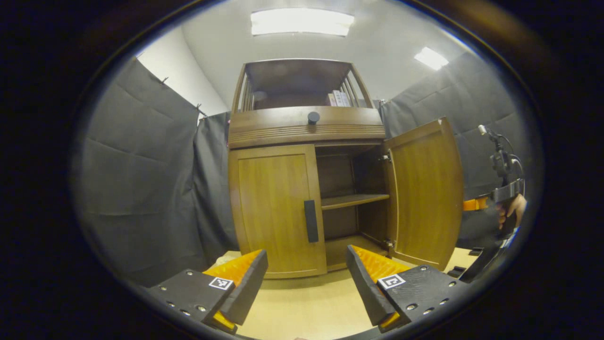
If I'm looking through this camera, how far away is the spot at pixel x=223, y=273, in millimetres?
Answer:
82 mm.
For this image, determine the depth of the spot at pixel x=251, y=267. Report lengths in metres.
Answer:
0.101 m.
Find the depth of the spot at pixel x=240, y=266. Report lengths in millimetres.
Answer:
98 mm.
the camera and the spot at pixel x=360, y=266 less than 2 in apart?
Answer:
No.
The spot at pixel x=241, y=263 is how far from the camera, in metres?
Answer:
0.103 m.
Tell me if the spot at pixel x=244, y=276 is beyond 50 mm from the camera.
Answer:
Yes.
